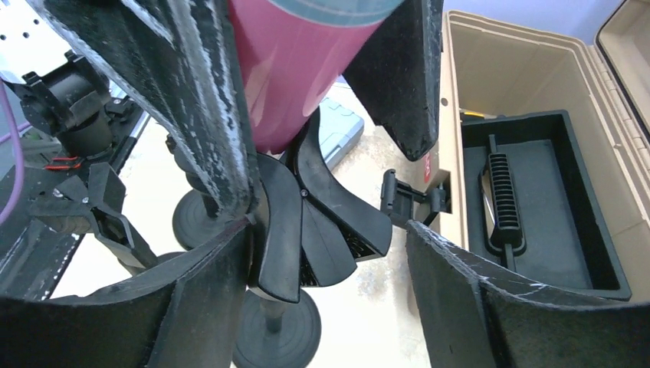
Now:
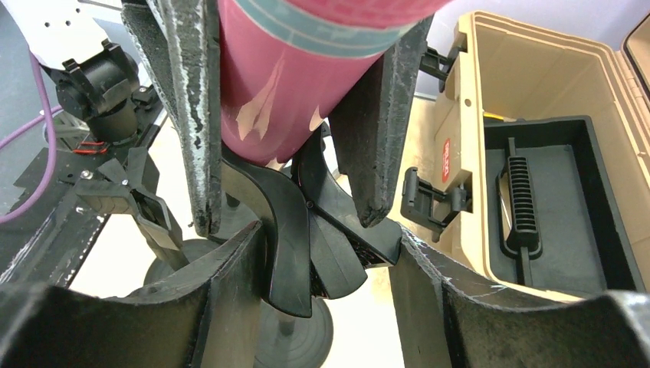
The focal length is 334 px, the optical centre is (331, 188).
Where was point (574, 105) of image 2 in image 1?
[552, 100]
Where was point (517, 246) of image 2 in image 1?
[501, 243]
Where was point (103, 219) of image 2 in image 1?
[78, 237]
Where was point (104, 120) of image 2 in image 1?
[76, 134]
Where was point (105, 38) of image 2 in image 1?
[68, 50]
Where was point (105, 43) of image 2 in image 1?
[68, 54]
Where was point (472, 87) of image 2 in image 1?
[448, 87]
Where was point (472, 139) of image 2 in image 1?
[449, 139]
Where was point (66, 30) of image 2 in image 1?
[24, 42]
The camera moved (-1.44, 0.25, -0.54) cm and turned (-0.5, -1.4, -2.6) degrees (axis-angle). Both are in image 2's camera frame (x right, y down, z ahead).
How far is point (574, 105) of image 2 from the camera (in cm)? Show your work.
Match in image 1: (552, 100)
Lens distortion: small
Corrected for the turn = (552, 100) rotated by (0.5, 1.4, 2.6) degrees = (568, 106)
Shift in x = 568 - 574 = -6 px, too small to triangulate
Depth by eye: about 53.4 cm
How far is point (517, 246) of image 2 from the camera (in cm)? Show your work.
Match in image 1: (501, 243)
Lens distortion: small
Corrected for the turn = (501, 243) rotated by (0.5, 1.4, 2.6) degrees = (508, 249)
Shift in x = 508 - 517 = -9 px, too small to triangulate
Depth by eye: about 42.0 cm
